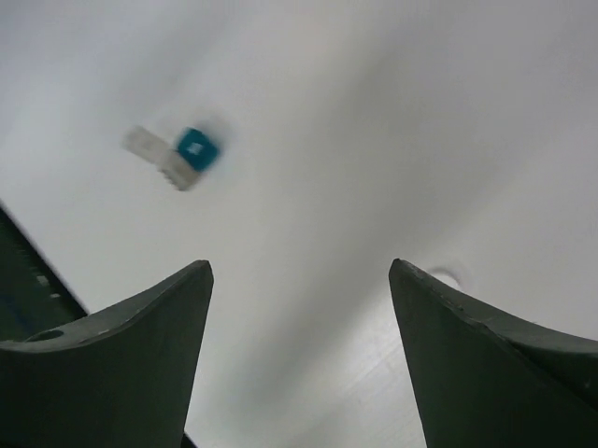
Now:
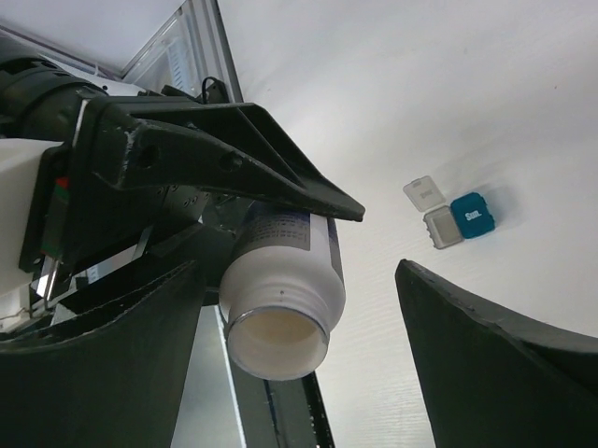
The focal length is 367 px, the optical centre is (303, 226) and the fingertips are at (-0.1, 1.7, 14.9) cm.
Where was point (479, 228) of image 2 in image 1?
[207, 158]
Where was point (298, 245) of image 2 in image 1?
out of view
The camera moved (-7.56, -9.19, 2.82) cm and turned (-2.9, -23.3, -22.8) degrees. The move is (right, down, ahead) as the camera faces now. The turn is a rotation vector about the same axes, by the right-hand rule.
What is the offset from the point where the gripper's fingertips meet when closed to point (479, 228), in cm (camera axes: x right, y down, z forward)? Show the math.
In image 1: (207, 158)
Lens distortion: small
Corrected for the turn = (207, 158) rotated by (2.9, 23.3, 22.8) degrees = (393, 137)
Shift in y = 137 - 228 = -91 px
Pixels from centre = 137 - 226 = -89 px
Depth = (focal length * move down - pixels from centre * move ahead) / shift = (367 * (-9.19) - (-89) * 2.82) / (-91) = (-3372.73 - (-250.98)) / (-91) = -3121.75 / (-91) = 34.3 cm
Right of the camera ≈ 16.7 cm
Down from the camera ≈ 0.2 cm
Offset = (right, down, depth) - fingertips = (16.7, 0.2, 34.3) - (-0.1, 1.7, 14.9) = (16.8, -1.5, 19.4) cm
Between the fingers? no
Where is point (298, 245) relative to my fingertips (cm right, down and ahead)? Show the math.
In image 1: out of view, so can't triangulate
Depth ≈ 13.9 cm
Right of the camera = (x - centre x) * depth / focal length = (298 - 303) * 13.9 / 367 = -0.2 cm
Down from the camera = (y - centre y) * depth / focal length = (245 - 226) * 13.9 / 367 = 0.7 cm
Offset = (right, down, depth) - fingertips = (-0.2, 0.7, 13.9) - (-0.1, 1.7, 14.9) = (-0.1, -1.0, -1.0) cm
Between the fingers? maybe
